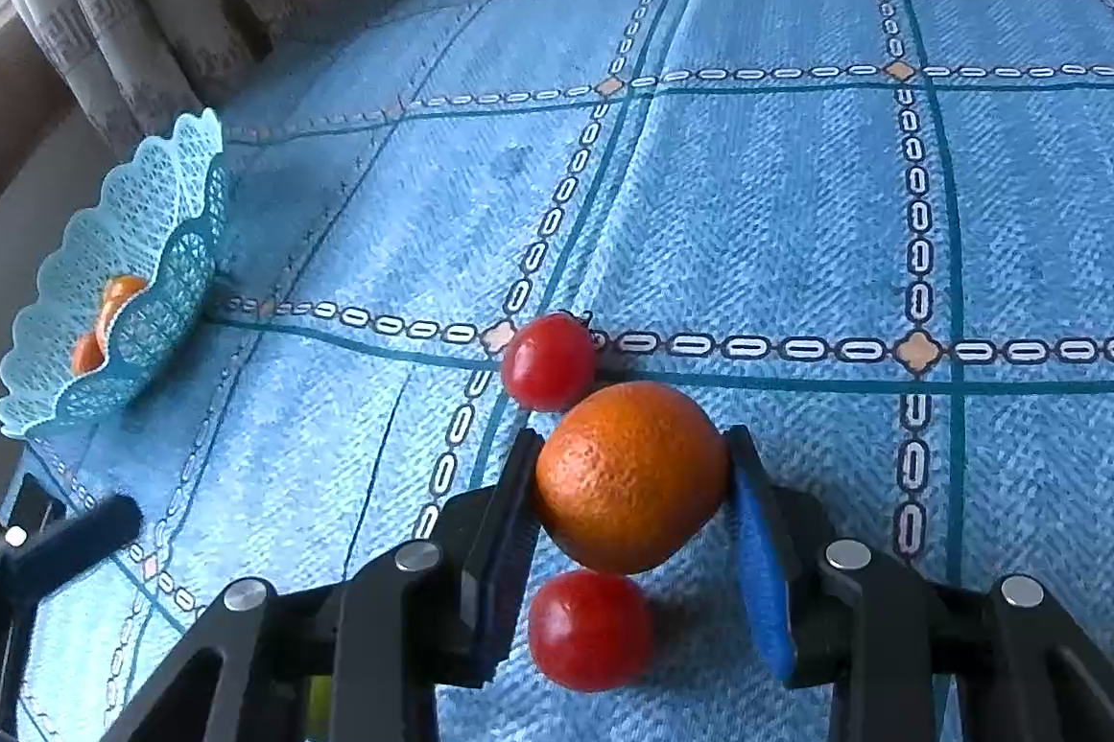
the depth move for the light-blue lattice basket seen at (155, 225) to reach the blue quilted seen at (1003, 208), relative to the camera, is closer
toward the red fruit seen at (592, 627), the camera-relative depth direction for the blue quilted: closer
If the blue quilted were picked up and set down at the orange fruit seen at (635, 463), it would have traveled across the image to the left.
Measured along the camera's axes, the move that sends the orange fruit seen at (635, 463) to where the light-blue lattice basket seen at (155, 225) is comes to 311 millimetres left, 73 millimetres up and 193 millimetres forward.
Along the image's vertical axis, the blue quilted is displaced from the orange fruit seen at (635, 463) in this direction: up.
For the red fruit seen at (592, 627) versus the orange fruit seen at (635, 463) in the camera frame, the vertical direction is down.
To reach the blue quilted, the red fruit seen at (592, 627) would have to move horizontally in the image, toward the right.
